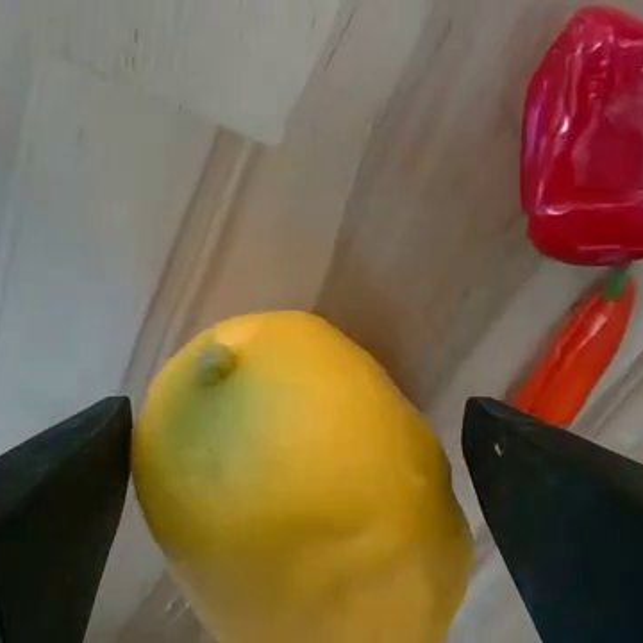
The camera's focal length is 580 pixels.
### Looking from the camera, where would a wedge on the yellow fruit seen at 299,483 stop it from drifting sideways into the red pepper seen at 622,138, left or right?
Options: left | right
right

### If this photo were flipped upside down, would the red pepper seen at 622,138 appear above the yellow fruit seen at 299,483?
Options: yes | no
no

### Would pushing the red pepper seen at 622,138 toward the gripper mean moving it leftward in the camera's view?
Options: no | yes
yes

